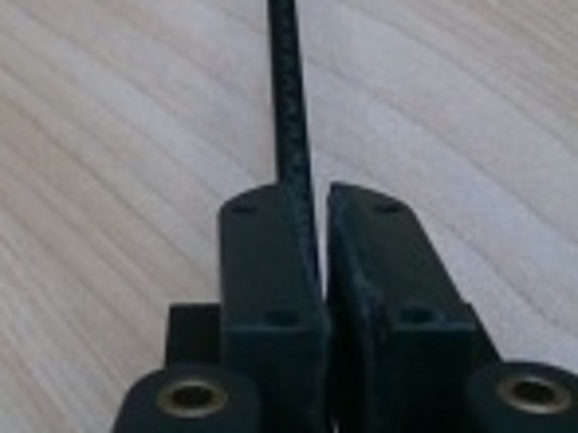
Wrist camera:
- Checking: how far is the spot at pixel (241, 49) from my camera right now? (in inches) No need to be exact.
- 6 inches.
- Camera-to-spot at pixel (347, 25) range? (in inches) No need to be exact.
- 7 inches.
- Is the spot at pixel (233, 108) nearer than 3 inches to the camera or not?
- No.
- Find the distance between the spot at pixel (536, 80) and the camera. (in inches) No need to be exact.
- 6 inches.
